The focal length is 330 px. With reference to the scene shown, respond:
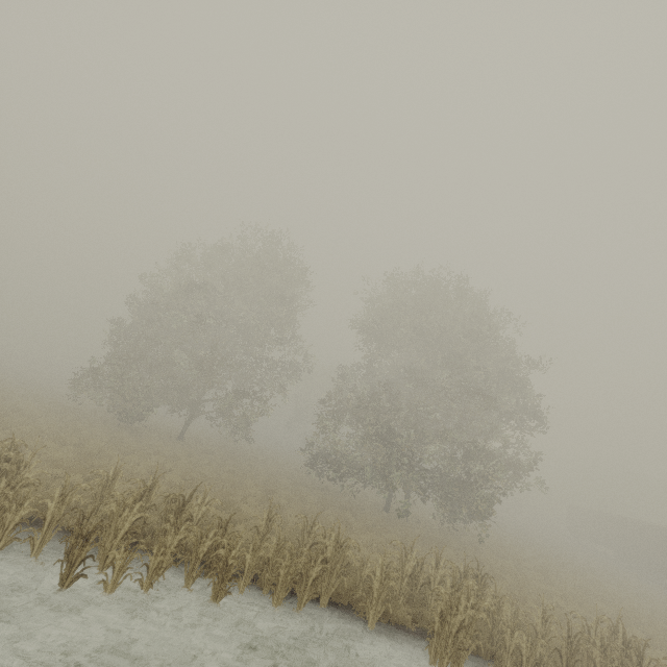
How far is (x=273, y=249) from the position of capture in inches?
984

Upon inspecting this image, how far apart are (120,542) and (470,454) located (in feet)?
59.3

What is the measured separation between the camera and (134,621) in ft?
21.2

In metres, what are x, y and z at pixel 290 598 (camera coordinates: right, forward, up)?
(-1.14, 8.78, -6.98)

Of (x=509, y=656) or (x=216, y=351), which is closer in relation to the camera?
(x=509, y=656)

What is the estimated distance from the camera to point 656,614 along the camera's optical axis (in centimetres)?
1895

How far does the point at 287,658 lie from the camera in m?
6.80

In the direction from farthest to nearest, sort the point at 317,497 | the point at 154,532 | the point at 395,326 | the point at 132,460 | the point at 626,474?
1. the point at 626,474
2. the point at 395,326
3. the point at 317,497
4. the point at 132,460
5. the point at 154,532

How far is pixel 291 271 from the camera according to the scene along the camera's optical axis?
86.7 feet

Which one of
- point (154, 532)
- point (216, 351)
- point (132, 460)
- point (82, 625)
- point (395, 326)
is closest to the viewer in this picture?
point (82, 625)

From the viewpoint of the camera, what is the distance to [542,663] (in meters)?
8.95

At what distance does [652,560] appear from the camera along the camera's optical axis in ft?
98.3

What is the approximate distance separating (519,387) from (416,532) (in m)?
10.7

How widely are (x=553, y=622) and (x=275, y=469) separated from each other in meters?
18.2

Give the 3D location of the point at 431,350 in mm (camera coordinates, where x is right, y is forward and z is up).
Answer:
(6598, 22344, -1152)

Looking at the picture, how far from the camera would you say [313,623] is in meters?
8.10

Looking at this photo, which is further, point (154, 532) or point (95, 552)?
point (154, 532)

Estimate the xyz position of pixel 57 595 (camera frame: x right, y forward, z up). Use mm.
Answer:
(-5289, 6398, -5029)

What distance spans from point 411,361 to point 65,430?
23230 mm

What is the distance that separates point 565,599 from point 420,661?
39.9ft

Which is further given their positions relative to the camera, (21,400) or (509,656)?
(21,400)

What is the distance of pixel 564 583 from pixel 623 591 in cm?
746
